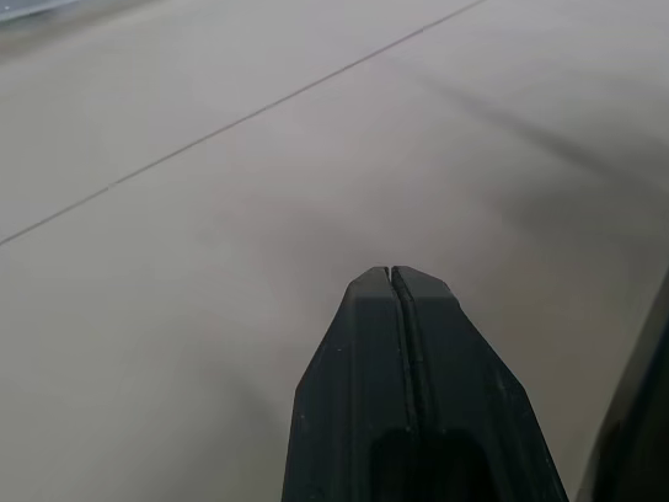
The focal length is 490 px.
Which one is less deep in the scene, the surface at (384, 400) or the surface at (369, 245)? surface at (384, 400)
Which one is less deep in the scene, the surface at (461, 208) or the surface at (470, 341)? surface at (470, 341)
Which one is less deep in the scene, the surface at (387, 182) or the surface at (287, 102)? surface at (387, 182)
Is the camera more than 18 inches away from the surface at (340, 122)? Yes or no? no
